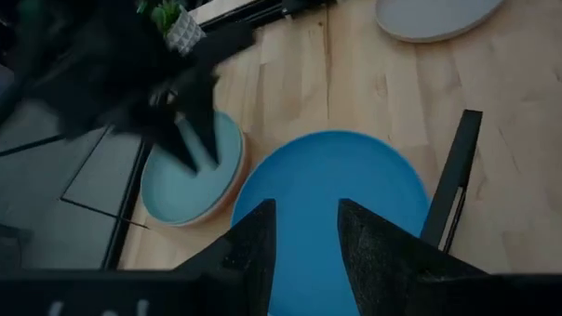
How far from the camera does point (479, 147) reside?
35.1 cm

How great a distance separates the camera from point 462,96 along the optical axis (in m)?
0.39

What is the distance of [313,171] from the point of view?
0.34m

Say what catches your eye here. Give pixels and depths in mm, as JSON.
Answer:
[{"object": "pale blue plate", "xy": [185, 182], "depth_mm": 463}]

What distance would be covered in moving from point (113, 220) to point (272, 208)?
56.7 cm

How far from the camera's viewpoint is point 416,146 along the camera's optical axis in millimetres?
386

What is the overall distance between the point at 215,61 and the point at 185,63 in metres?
0.03

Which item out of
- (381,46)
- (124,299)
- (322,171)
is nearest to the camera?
(124,299)

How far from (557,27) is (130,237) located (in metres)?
0.71

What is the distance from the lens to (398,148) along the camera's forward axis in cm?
39.5

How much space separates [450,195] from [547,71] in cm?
31.1

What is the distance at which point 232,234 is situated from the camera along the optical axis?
76mm

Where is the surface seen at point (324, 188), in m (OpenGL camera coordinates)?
(0.048, -0.033, -0.329)

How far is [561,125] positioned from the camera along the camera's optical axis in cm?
32.5

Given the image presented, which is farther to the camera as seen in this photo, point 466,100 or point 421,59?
point 421,59

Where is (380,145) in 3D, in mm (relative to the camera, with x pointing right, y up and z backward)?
(101, 13, -304)

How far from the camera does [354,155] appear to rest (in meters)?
0.32

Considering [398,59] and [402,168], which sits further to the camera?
[398,59]
